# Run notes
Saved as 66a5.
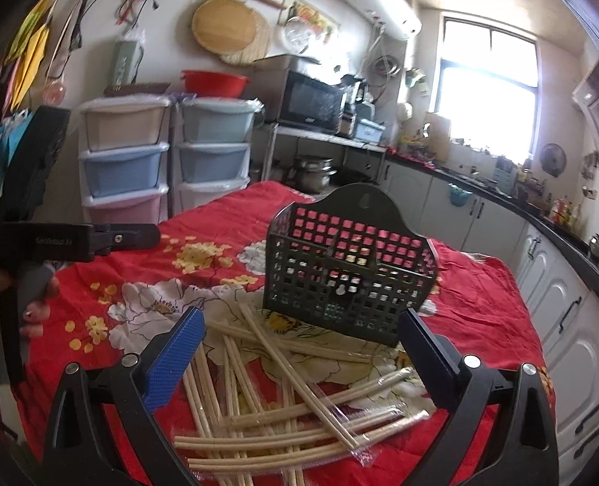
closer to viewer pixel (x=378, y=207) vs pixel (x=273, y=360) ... Pixel (x=273, y=360)
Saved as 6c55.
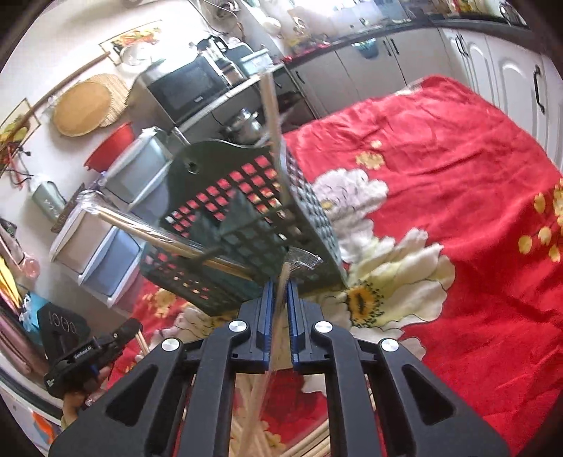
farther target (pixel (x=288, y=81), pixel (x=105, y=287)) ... Pixel (x=288, y=81)
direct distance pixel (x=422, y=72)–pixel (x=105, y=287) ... 88 inches
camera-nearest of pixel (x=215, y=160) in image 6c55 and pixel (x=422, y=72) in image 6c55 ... Pixel (x=215, y=160) in image 6c55
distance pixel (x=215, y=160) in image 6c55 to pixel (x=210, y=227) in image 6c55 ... 3 inches
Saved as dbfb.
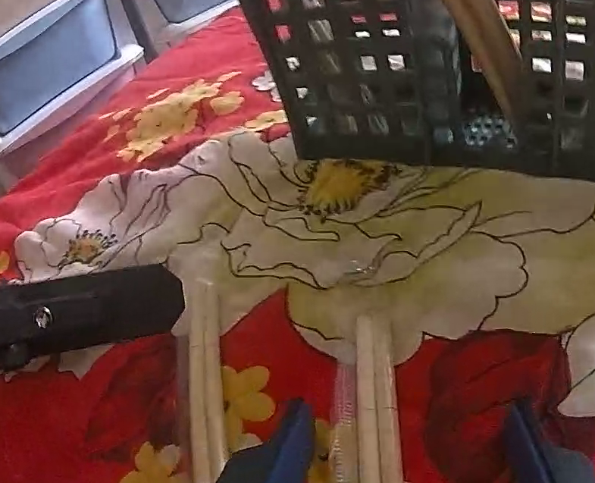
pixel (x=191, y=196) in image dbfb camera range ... 9 inches
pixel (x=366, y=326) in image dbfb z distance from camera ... 6 inches
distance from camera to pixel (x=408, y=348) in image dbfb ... 5 inches
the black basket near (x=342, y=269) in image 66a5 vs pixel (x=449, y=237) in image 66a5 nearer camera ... The black basket near (x=342, y=269) in image 66a5
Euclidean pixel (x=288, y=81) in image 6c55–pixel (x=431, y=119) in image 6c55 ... 65 inches
